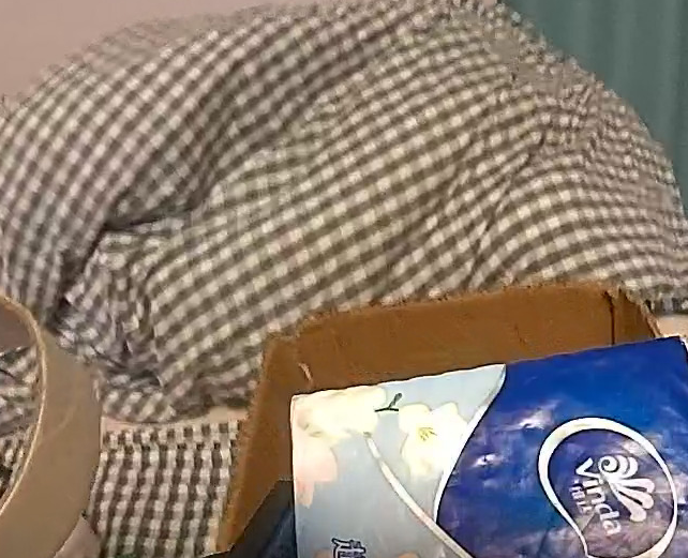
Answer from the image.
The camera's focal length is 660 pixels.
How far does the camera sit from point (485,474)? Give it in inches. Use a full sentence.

In camera coordinates, point (485,474) has a depth of 3.8 in.

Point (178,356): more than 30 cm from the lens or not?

Yep

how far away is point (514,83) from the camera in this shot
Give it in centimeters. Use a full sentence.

Along the camera's viewing axis, point (514,83) is 59.7 cm out.

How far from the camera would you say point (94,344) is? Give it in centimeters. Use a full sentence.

From where the picture was taken, point (94,344) is about 61.8 cm away.

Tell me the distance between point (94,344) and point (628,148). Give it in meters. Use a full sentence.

A string stretched from point (94,344) to point (628,148) would measure 0.580 m.

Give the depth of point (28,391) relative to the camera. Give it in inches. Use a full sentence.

Seen from the camera, point (28,391) lies at a depth of 25.0 in.

